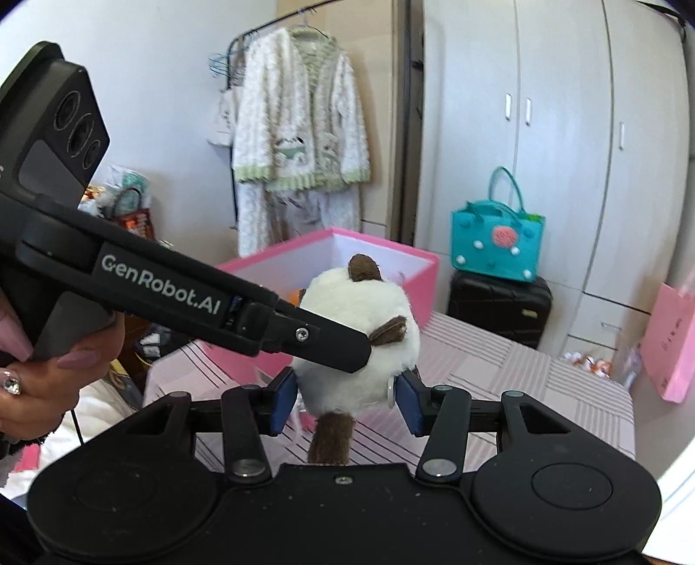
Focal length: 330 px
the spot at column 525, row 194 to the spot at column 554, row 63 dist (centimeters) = 49.2
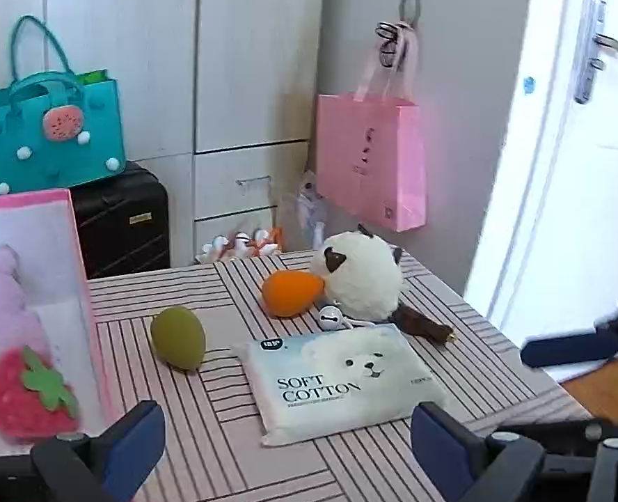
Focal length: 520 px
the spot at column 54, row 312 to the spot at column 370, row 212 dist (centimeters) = 77.8
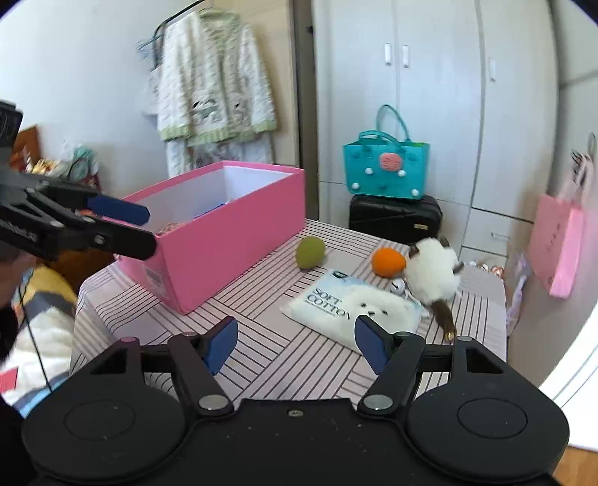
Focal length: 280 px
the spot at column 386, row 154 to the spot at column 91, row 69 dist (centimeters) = 148.2
